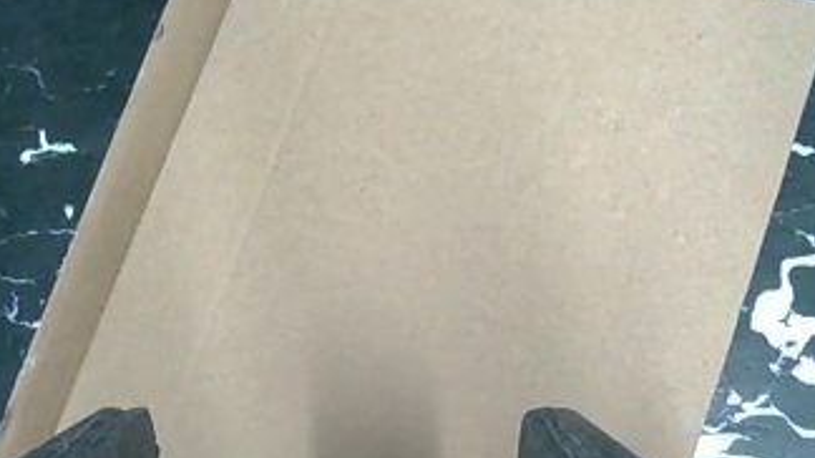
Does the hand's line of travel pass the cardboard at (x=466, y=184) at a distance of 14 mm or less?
No
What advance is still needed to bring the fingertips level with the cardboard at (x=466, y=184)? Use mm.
Approximately 76 mm
